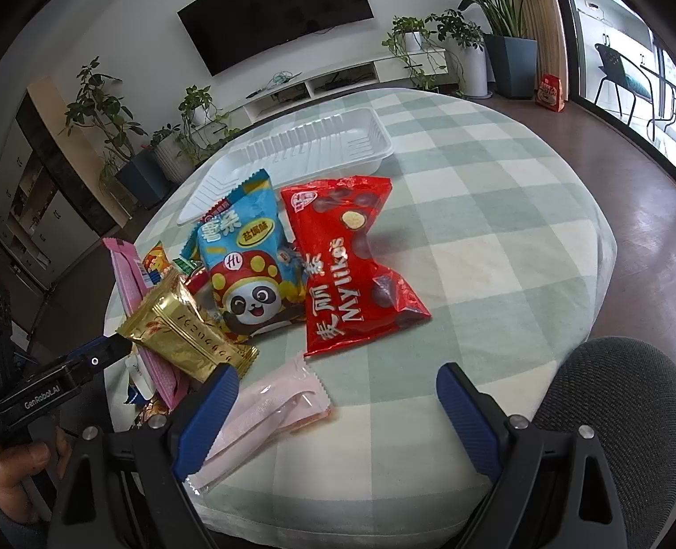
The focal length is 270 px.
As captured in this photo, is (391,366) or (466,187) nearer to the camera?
(391,366)

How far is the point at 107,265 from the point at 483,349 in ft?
8.77

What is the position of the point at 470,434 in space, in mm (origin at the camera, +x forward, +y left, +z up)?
(68, -43, -51)

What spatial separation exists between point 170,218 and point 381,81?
171.0 centimetres

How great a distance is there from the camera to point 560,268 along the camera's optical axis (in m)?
0.10

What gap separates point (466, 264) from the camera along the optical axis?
0.13 meters

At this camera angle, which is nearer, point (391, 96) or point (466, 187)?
point (466, 187)

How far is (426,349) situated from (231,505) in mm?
113

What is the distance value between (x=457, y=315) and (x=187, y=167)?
2.34 metres

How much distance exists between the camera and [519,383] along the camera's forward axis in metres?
0.08

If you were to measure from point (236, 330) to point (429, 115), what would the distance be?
0.966 feet

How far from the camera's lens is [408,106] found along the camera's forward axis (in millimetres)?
301

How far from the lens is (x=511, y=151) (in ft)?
0.58

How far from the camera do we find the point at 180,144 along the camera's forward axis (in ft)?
5.55

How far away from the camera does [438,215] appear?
0.504 ft

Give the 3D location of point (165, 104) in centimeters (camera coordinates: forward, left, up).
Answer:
(160.6, 143.0, 146.2)

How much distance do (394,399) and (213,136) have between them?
7.076 feet

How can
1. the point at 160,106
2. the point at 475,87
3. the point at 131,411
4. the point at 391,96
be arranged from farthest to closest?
the point at 160,106
the point at 475,87
the point at 391,96
the point at 131,411

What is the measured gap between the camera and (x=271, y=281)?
0.14 metres

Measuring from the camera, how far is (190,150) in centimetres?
174.7

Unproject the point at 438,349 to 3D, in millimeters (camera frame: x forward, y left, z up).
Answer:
(104, -42, -31)

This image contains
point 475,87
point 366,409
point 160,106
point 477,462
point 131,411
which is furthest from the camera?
point 160,106

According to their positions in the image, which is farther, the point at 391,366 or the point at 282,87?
the point at 282,87
